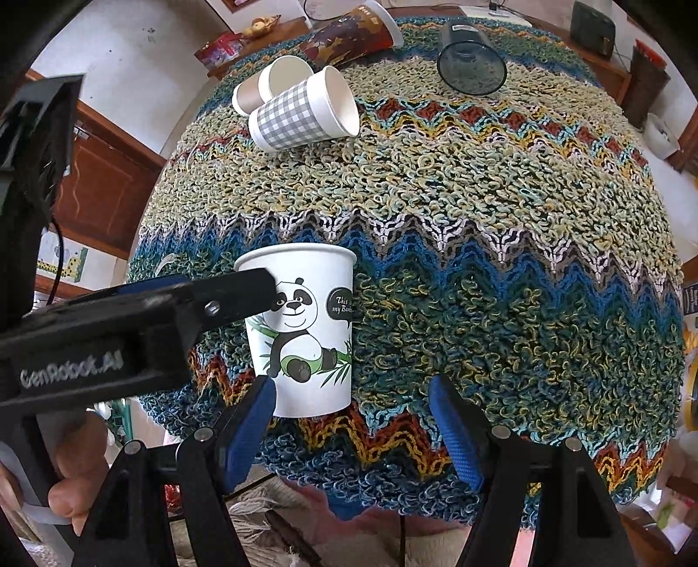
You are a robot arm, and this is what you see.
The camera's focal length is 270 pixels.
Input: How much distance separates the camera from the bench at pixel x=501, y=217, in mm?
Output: 160 millimeters
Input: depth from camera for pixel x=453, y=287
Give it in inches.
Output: 6.5 inches
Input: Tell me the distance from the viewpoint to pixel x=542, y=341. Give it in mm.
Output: 138 millimeters
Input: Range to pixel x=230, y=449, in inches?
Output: 2.7 inches
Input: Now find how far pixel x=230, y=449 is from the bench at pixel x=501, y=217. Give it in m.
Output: 0.199 meters
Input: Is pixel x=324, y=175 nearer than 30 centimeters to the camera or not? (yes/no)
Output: yes
